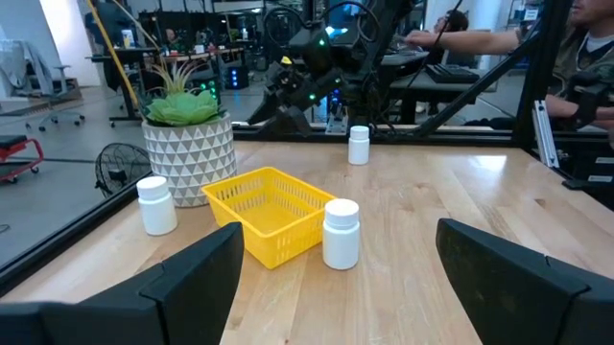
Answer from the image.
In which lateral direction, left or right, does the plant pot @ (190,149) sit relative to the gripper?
left
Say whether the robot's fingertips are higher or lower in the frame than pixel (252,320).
higher
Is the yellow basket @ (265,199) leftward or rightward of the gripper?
left
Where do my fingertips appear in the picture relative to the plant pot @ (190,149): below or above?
below
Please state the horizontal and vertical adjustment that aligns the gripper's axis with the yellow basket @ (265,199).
0.080 meters left, 0.142 meters down
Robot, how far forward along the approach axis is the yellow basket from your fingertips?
0.340 meters
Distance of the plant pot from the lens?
0.437 meters
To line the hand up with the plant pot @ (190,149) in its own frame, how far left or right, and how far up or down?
0.179 meters left, 0.059 meters down
